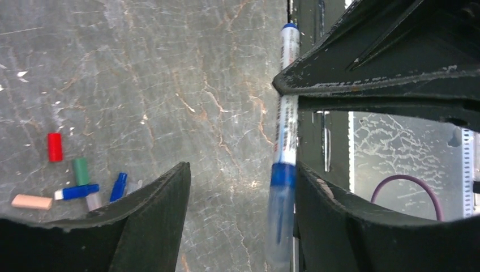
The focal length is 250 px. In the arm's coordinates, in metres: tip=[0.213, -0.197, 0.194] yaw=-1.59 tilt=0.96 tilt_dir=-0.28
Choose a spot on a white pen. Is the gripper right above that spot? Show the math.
White pen: pixel (287, 122)
Spot straight below the gripper: (240, 167)
Gap right in the image ≈ 0.014 m
Gap up in the image ≈ 0.025 m
Image right, in the arm's axes = (cos(yaw), sin(yaw)) = (cos(-1.59), sin(-1.59)) = (-0.019, -1.000)
Image up, in the arm's axes = (-sin(yaw), cos(yaw)) = (1.000, -0.019)
Move = gap right × image right + gap up × image up = 0.014 × (-0.019, -1.000) + 0.025 × (1.000, -0.019) = (0.025, -0.014) m
New position = tip + move = (0.213, -0.197) + (0.025, -0.014) = (0.238, -0.211) m
Length of the move = √(0.025² + (-0.014)²) = 0.029 m
Lined up (within 0.02 m)? 0.029 ≥ 0.02, so no
